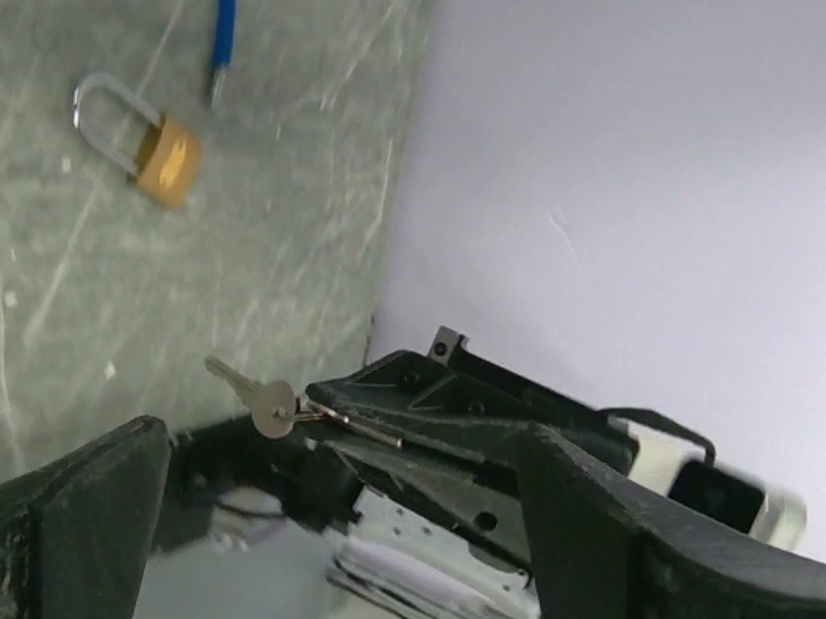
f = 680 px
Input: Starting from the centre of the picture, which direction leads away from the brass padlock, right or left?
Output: right
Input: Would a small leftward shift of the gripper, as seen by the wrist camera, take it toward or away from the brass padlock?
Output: toward
